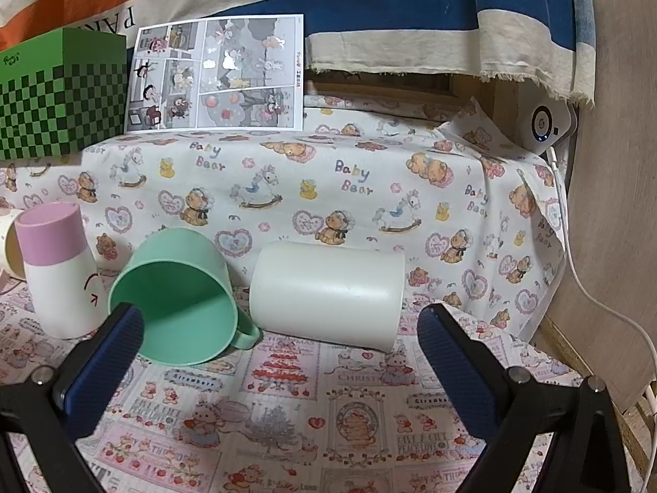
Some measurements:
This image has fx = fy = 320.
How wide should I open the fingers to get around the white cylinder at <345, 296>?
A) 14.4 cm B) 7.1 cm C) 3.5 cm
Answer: B
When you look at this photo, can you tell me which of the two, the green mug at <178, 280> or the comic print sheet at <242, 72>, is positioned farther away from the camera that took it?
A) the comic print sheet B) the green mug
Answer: A
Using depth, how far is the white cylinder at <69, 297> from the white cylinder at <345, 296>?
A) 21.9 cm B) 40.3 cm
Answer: A
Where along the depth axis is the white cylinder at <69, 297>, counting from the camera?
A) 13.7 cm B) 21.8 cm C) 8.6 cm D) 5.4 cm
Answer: B
